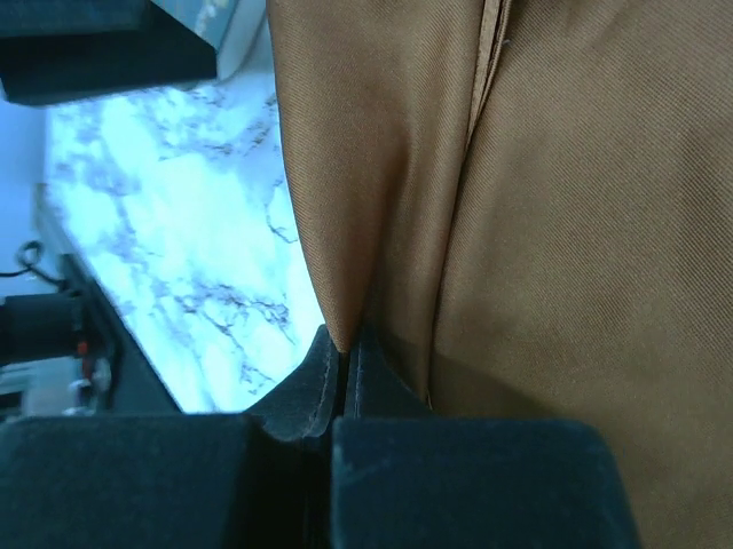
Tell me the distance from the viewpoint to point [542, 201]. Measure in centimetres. 11.6cm
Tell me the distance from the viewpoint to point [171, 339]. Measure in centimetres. 30.1cm
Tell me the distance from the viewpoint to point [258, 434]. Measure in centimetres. 4.0cm
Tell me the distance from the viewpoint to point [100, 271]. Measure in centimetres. 41.5cm
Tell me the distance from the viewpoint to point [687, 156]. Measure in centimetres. 9.5cm
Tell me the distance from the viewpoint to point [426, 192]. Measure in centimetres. 13.0cm
